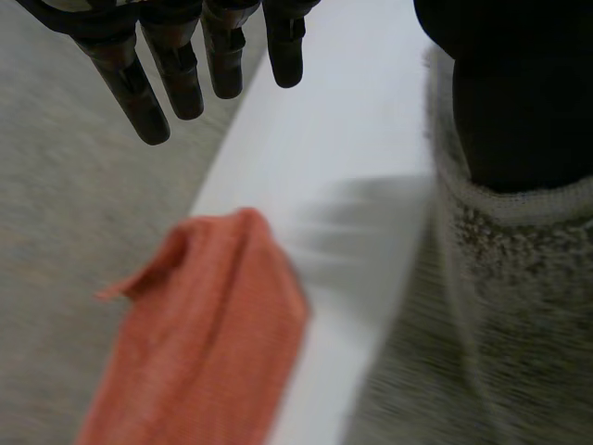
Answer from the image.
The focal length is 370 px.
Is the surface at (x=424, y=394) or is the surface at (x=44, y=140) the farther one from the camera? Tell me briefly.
It would be the surface at (x=44, y=140).

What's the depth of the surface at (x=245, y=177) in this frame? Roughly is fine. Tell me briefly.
433mm or so.

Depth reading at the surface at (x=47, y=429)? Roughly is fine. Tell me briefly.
Roughly 490mm.

